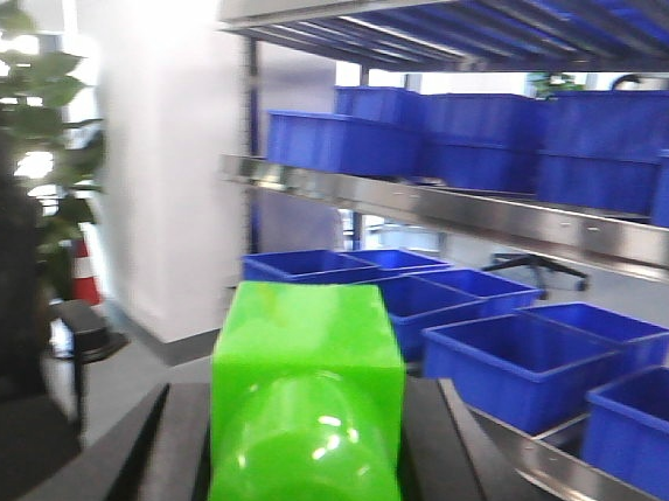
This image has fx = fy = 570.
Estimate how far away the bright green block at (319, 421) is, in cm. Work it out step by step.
True span ≈ 3.0 cm
Opposite edges: (211, 420), (401, 423)
Span in pixels = √((401 − 211)² + (423 − 420)²) = 190 px
Depth = focal length × true span / span in pixels = 570 × 3.0 / 190 = 9.0 cm
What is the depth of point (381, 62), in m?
2.36
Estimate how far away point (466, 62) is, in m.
2.19
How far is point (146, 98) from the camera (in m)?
2.04
